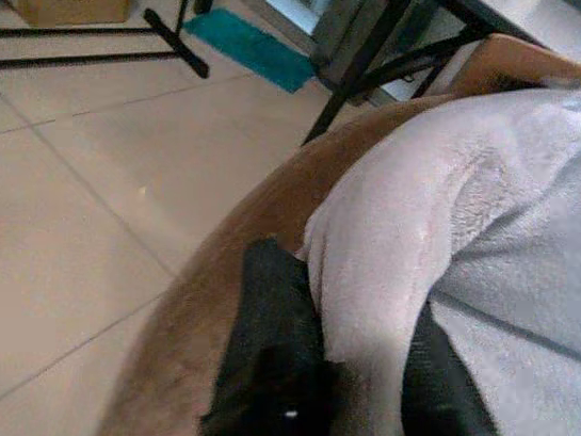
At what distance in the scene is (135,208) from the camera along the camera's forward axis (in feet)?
3.15

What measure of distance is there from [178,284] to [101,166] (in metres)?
0.87

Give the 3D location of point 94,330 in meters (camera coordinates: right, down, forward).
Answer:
(-0.351, 0.203, 0.769)

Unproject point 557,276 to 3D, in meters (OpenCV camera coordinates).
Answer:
(0.055, 0.012, 0.088)

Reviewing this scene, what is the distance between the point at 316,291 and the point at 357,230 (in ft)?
0.04

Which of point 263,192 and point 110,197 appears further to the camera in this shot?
point 110,197

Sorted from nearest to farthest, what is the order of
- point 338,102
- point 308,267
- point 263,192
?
point 308,267
point 263,192
point 338,102

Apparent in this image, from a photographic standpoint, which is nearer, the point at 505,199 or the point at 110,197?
the point at 505,199

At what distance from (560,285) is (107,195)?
0.98 m

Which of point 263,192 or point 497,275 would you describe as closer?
point 497,275

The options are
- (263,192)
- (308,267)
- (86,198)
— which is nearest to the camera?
(308,267)

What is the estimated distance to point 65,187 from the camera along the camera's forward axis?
0.92 metres

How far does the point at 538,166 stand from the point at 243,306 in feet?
0.19

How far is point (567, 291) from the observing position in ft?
0.29

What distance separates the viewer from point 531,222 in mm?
80

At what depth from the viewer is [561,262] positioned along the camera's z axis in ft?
0.28

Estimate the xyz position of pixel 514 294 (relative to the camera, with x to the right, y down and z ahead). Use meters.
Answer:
(0.047, 0.016, 0.089)

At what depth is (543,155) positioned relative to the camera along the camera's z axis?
80mm

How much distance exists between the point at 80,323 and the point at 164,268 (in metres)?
0.19

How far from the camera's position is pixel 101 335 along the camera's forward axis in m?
0.77

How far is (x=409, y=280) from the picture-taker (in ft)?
0.20

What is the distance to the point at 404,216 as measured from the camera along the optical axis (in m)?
0.07
